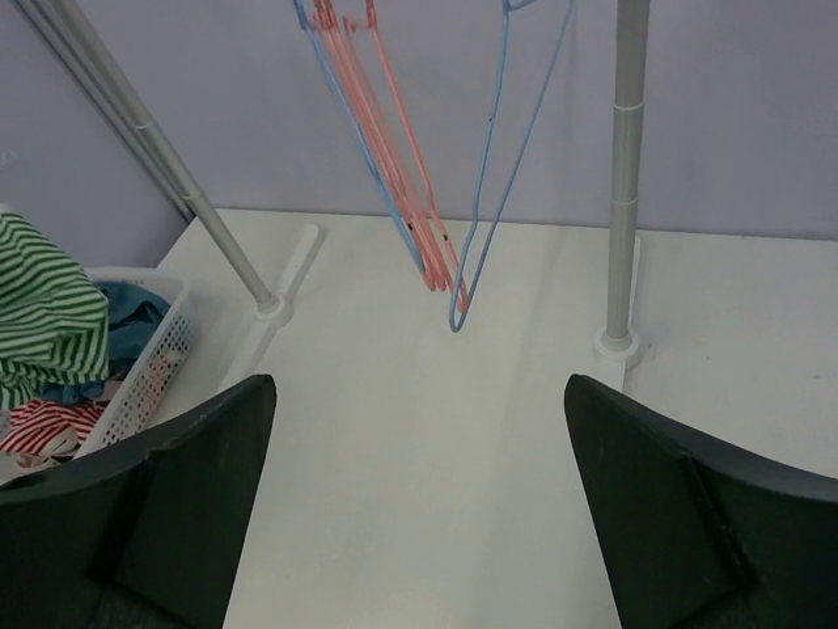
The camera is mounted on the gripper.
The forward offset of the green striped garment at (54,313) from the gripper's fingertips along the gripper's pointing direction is 21 cm.
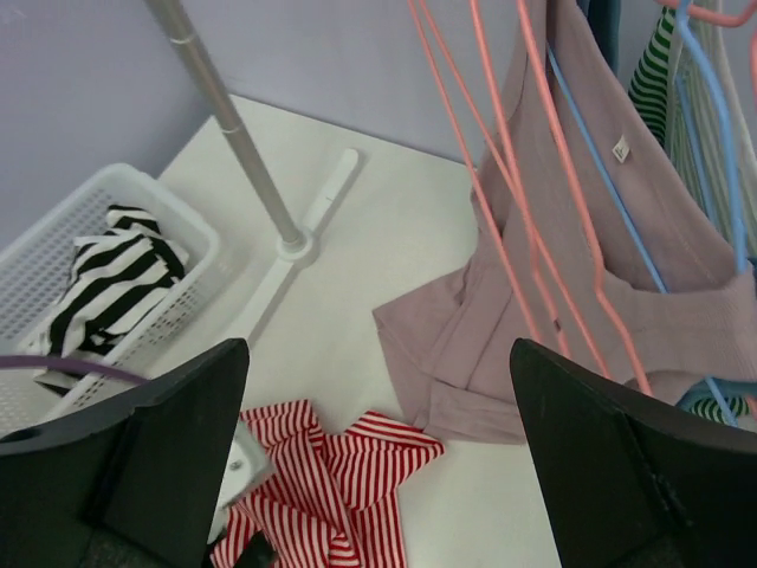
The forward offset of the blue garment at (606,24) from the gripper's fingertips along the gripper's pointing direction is 24 cm.
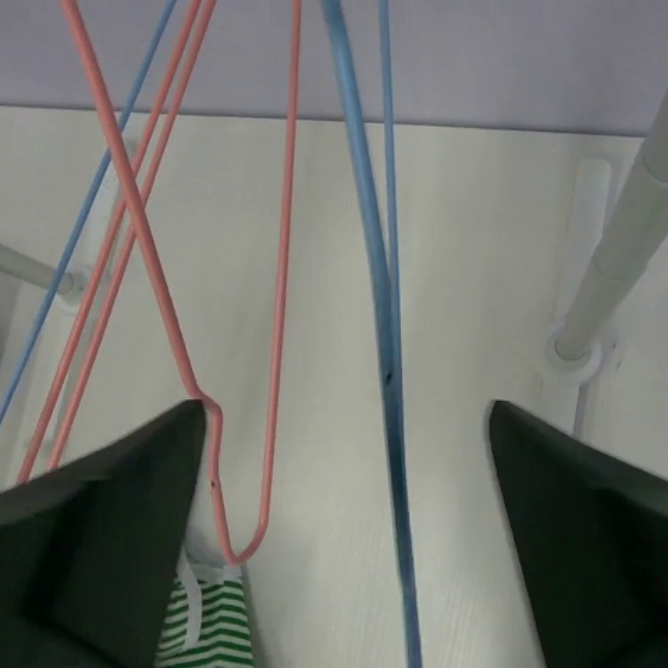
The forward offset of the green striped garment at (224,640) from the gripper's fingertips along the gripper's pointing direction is 2 cm.
